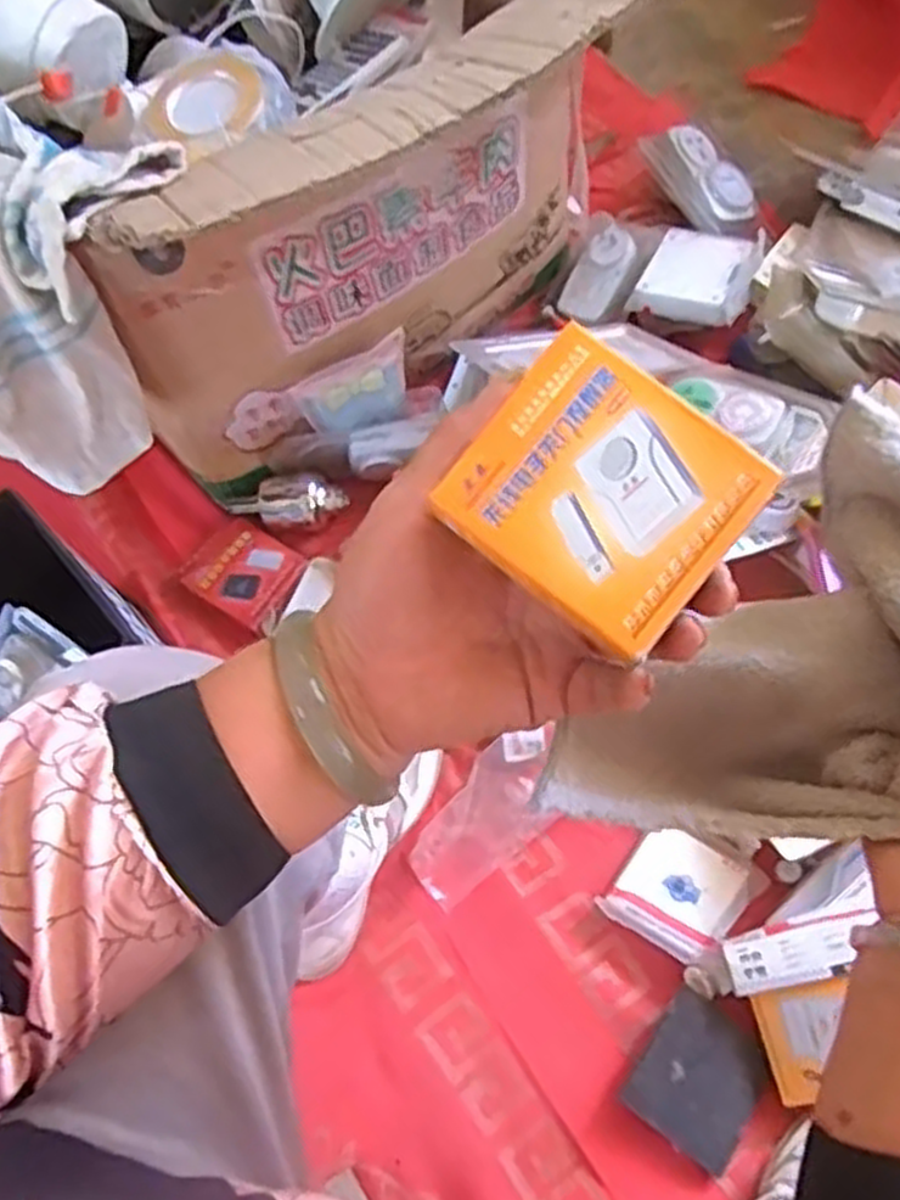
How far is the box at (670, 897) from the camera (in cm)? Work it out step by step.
Edge pixels: (715, 849), (646, 940)
Real size ≈ 9.3 cm
Size in the image = √((715 - 646)² + (940 - 849)²) = 114 px
Focal length ≈ 940 px
Distance = focal length × real size / size in the image = 940 × 9.3 / 114 = 76.7 cm
